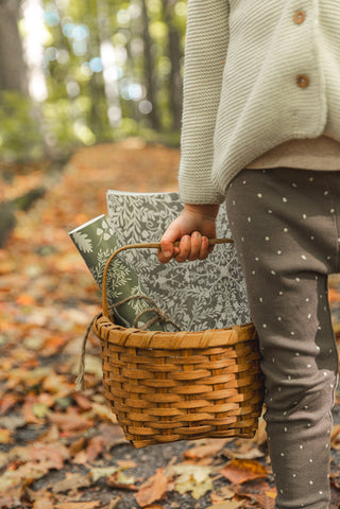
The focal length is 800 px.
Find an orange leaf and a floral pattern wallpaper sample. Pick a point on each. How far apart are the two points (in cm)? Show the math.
Orange leaf: at (206, 449), depth ≈ 125.5 cm
Floral pattern wallpaper sample: at (174, 279), depth ≈ 110.8 cm
Offset in the image plane ≈ 27.6 cm
Depth offset = 125.5 - 110.8 = 14.7 cm
Distance = √(offset in the image plane² + depth offset²) = √(27.6² + 14.7²) = 31.3 cm
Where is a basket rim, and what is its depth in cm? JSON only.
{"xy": [171, 338], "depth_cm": 90.6}
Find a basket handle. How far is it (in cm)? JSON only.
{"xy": [138, 247], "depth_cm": 99.8}
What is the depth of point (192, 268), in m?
1.109
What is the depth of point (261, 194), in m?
0.845
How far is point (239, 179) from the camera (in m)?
0.865
